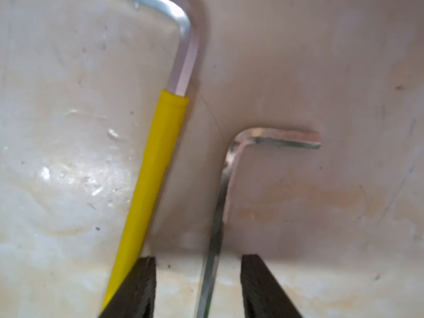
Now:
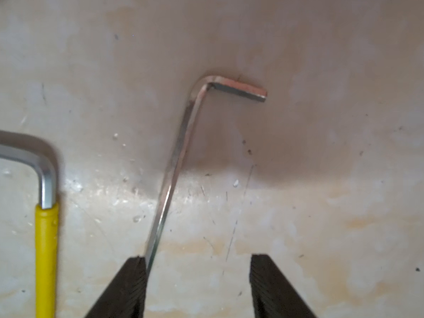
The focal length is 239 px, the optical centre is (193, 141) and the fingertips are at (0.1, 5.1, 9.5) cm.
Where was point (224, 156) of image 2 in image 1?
out of view
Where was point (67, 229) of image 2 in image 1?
[185, 142]
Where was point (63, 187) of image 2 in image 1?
[199, 73]
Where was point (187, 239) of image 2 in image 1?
[337, 185]
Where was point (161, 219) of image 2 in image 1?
[313, 148]
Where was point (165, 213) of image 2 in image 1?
[321, 137]
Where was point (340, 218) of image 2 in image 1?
out of view
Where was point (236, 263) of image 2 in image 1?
[389, 232]
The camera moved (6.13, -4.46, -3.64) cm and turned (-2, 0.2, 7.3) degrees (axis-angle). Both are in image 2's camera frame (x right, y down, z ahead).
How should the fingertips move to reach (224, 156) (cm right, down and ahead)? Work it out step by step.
Match in image 1: out of view, so can't triangulate
Depth by eye ≈ 11.7 cm
Right of the camera = (x - centre x) · depth / focal length = (224 - 193) · 11.7 / 239 = 1.5 cm
Down from the camera = (y - centre y) · depth / focal length = (156 - 141) · 11.7 / 239 = 0.7 cm
From the fingertips = (right, down, depth) - fingertips = (1.5, 0.7, 11.7) - (0.1, 5.1, 9.5) = (1.4, -4.4, 2.2) cm
Would the fingertips close on that exact spot? no
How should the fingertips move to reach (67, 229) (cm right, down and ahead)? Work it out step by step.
Match in image 1: (185, 142)
Lens distortion: small
With the camera's turn undone = (185, 142) rotated by (2, -0.2, -7.3) degrees = (184, 135)
Shift in x = 184 - 67 = 117 px
Pixels from centre = 184 - 193 = -9 px
Depth = (focal length · move right - pixels from centre · move ahead) / shift = (239 · 6.13 - (-9) · (-3.64)) / 117 = (1465.07 - 32.76) / 117 = 1432.31 / 117 = 12.2 cm
Right of the camera ≈ -6.4 cm
Down from the camera ≈ 4.2 cm
From the fingertips = (right, down, depth) - fingertips = (-6.4, 4.2, 12.2) - (0.1, 5.1, 9.5) = (-6.5, -0.9, 2.7) cm
Would the fingertips close on that exact spot? no
